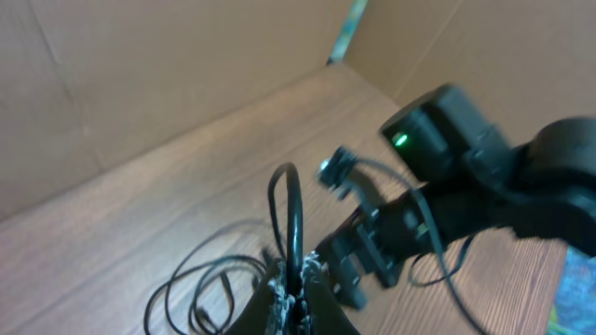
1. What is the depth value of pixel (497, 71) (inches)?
Looks like 27.3 in.
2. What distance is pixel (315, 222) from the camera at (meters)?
Maybe 0.617 m.
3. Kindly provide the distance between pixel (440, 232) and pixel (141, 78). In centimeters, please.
It comes to 48.3 cm.
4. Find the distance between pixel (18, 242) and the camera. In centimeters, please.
Somewhere near 46.4 cm.
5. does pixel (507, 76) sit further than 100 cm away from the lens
No
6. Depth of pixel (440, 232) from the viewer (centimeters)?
Depth: 26.6 cm.
